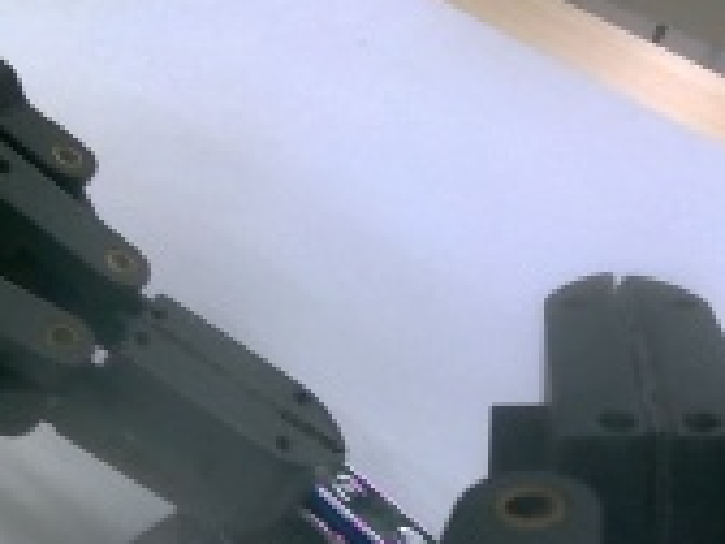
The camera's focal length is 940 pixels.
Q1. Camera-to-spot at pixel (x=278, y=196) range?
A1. about 29.4 centimetres

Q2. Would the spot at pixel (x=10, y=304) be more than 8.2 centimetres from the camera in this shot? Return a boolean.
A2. true

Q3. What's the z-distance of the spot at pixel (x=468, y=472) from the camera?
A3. about 21.2 centimetres

